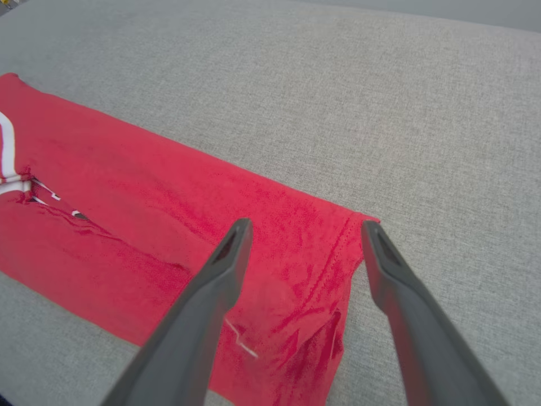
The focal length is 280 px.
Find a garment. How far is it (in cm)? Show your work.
Position in the image: (95, 207)
Opposite edges: (105, 328), (179, 144)
Size in pixels = sqrt((179 - 105)**2 + (328 - 144)**2) = 198 px
Real size ~ 14.5 cm
Distance from the camera = focal length * real size / size in pixels = 280 * 14.5 / 198 = 20.5 cm
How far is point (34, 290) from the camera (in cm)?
20.5
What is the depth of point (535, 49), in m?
0.266
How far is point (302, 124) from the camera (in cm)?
23.5
